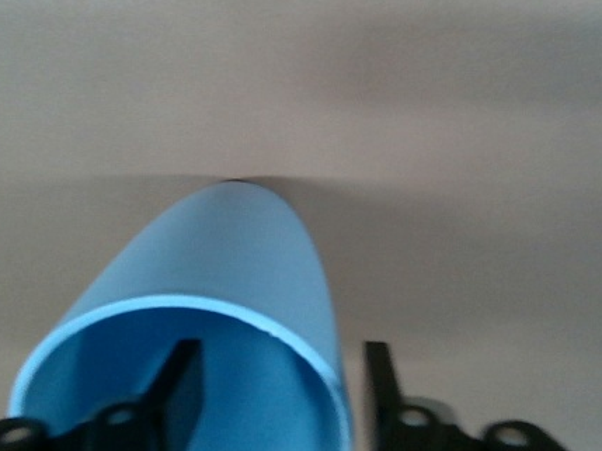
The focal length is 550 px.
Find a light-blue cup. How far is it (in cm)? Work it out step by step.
Pixel: (223, 270)
Edge pixels: (99, 276), (352, 437)
Apparent size = √((352 − 99)² + (437 − 276)²) = 300 px
Real size ≈ 7.0 cm
Depth = focal length × real size / apparent size = 550 × 7.0 / 300 = 12.8 cm
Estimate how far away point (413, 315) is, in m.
0.233
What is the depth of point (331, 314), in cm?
14.6
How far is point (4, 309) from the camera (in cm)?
23.4
